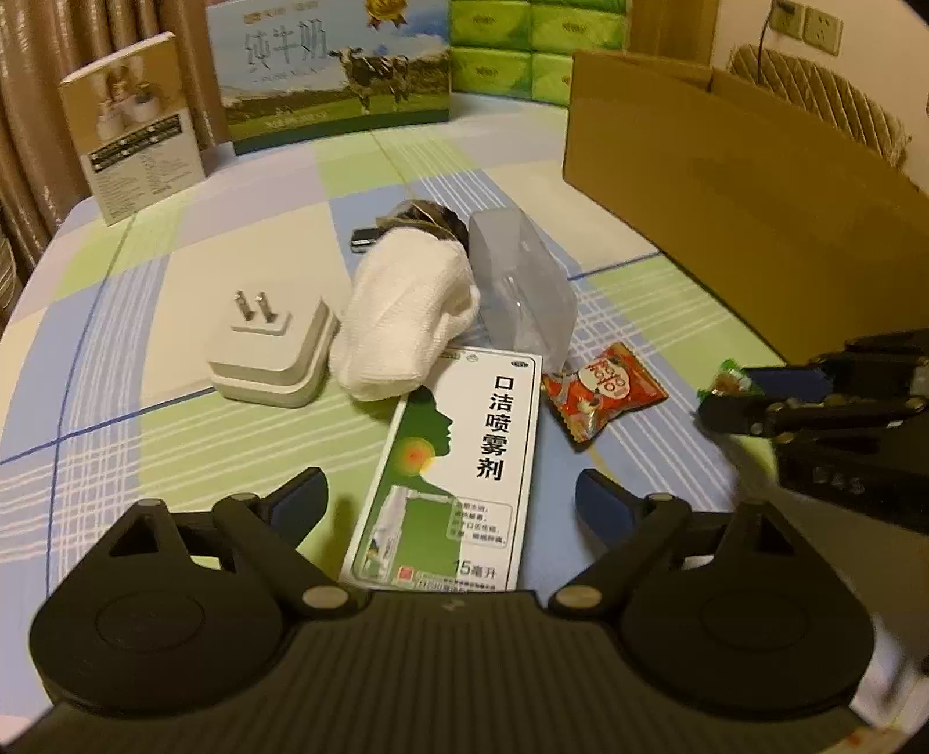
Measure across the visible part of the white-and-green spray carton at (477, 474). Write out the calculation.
Physical size: about 5.4 cm
Opposite edges: (378, 463), (531, 481)
Apparent size = sqrt((531 - 378)^2 + (481 - 463)^2) = 154 px
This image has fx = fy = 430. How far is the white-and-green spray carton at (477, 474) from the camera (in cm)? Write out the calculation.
Depth = focal length * physical size / apparent size = 430 * 5.4 / 154 = 15.1 cm
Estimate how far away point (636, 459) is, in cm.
18.4
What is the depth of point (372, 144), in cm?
42.6
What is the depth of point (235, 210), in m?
0.342
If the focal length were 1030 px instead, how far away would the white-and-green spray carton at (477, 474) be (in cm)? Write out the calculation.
Depth = focal length * physical size / apparent size = 1030 * 5.4 / 154 = 36.1 cm
